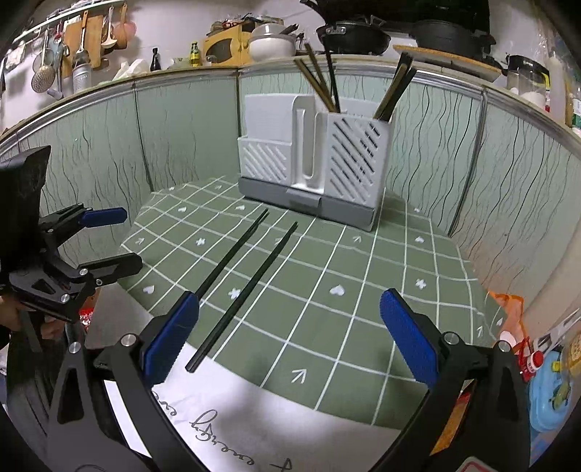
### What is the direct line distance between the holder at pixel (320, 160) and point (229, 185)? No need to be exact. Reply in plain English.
It's about 22 cm.

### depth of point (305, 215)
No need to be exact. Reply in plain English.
Point (305, 215) sits about 35 cm away.

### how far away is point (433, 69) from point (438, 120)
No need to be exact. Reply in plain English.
My estimate is 14 cm.

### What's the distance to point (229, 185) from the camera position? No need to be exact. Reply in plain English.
Maybe 45 cm.

